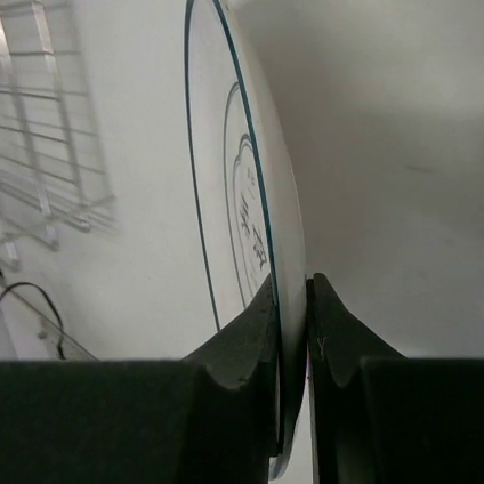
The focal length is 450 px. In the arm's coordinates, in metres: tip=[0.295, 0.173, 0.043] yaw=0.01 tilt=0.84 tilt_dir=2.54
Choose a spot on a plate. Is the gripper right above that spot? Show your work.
Plate: pixel (249, 212)
Spot straight below the gripper: (380, 231)
Offset right in the picture ≈ -0.044 m
Offset up in the picture ≈ 0.006 m
Picture right, in the arm's axes = (cos(yaw), sin(yaw)) = (cos(0.01), sin(0.01)) = (1.000, 0.010)
Picture up, in the arm's axes = (-sin(yaw), cos(yaw)) = (-0.010, 1.000)
Move = offset right × picture right + offset up × picture up = -0.044 × (1.000, 0.010) + 0.006 × (-0.010, 1.000) = (-0.044, 0.006) m
Goal = tip + move = (0.295, 0.173) + (-0.044, 0.006) = (0.251, 0.179) m
Distance to move = √((-0.044)² + 0.006²) = 0.044 m
Lined up (within 0.02 m)? 0.044 ≥ 0.02, so no
